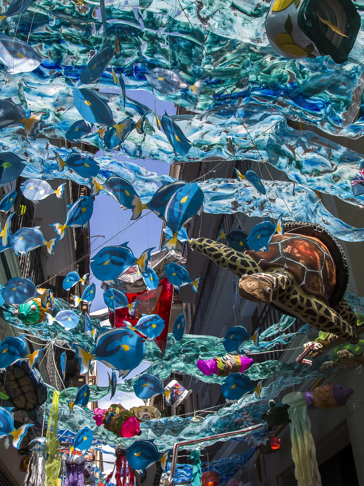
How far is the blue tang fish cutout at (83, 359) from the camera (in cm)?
527.0
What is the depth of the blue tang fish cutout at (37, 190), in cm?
490.2
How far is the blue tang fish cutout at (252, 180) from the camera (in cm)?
437.5
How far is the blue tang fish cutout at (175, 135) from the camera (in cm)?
339.6
